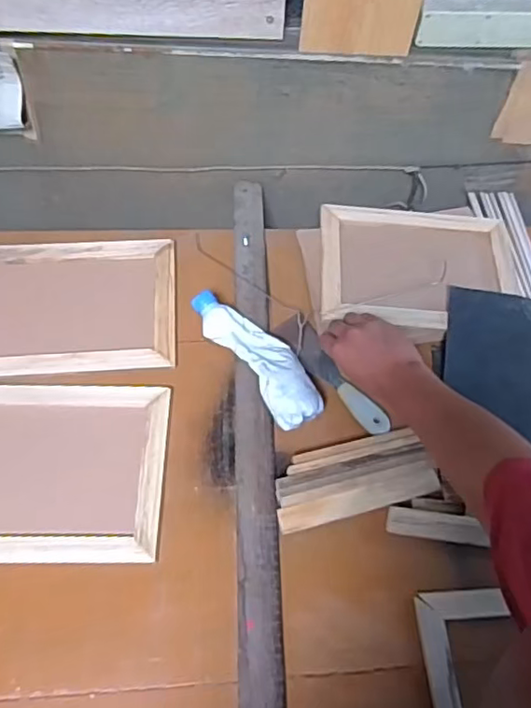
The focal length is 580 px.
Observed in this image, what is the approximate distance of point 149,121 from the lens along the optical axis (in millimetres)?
852

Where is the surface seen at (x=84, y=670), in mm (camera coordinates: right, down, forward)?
(-187, 320, 661)

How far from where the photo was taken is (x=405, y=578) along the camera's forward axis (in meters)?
0.710

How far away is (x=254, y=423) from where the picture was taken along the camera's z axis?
766 millimetres

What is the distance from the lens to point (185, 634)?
0.679 metres

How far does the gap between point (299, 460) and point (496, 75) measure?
60.9 centimetres

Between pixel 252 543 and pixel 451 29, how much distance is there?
2.349ft

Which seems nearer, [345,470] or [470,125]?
[345,470]

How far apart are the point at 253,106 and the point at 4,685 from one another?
2.490ft

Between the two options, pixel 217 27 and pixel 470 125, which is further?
pixel 470 125

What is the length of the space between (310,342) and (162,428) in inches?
9.13

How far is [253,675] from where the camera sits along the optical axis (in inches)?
25.82

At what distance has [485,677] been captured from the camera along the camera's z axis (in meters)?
0.662

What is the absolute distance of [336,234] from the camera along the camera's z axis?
868 millimetres

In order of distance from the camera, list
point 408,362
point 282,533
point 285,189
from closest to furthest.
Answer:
point 408,362
point 282,533
point 285,189

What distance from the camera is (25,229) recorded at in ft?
3.182

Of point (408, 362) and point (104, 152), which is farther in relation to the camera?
point (104, 152)

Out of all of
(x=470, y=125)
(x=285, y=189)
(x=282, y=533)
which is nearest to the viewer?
(x=282, y=533)

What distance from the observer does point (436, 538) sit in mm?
713

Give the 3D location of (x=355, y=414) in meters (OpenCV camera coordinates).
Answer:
(0.118, 0.074, 0.778)

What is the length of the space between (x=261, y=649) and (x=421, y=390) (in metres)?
0.320

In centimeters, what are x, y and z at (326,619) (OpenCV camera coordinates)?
(6.8, 28.6, 69.2)

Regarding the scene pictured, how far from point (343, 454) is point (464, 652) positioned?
0.776 ft
